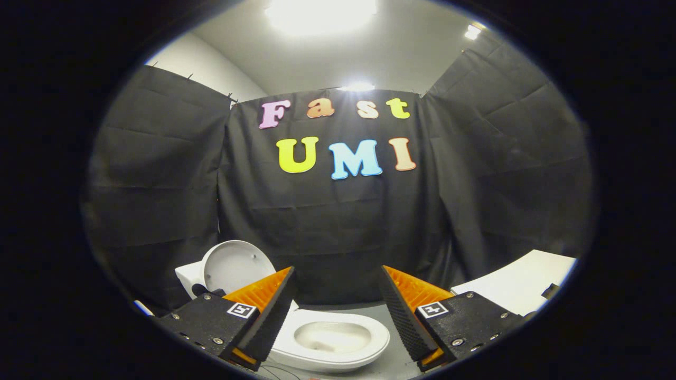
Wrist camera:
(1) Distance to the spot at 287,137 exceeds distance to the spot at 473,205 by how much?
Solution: 49 cm
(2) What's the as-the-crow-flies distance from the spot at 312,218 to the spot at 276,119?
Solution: 105 cm
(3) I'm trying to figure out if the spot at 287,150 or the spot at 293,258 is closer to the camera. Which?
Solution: The spot at 293,258
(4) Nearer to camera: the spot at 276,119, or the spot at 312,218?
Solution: The spot at 312,218
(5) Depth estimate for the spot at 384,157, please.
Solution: 121 cm
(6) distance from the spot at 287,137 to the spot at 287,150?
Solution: 15 cm
